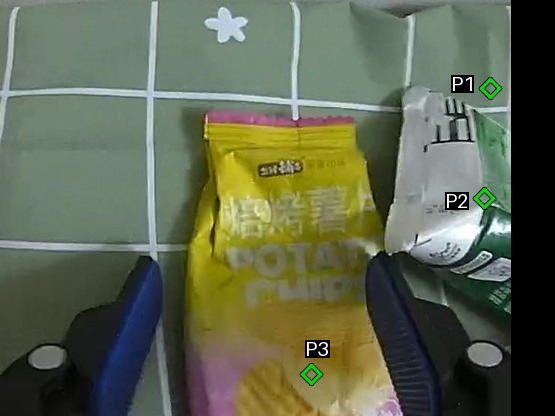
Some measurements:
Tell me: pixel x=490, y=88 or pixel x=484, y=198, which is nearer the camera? pixel x=484, y=198
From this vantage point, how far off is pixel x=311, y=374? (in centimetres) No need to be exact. approx. 12 cm
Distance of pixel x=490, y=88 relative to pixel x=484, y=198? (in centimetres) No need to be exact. approx. 9 cm
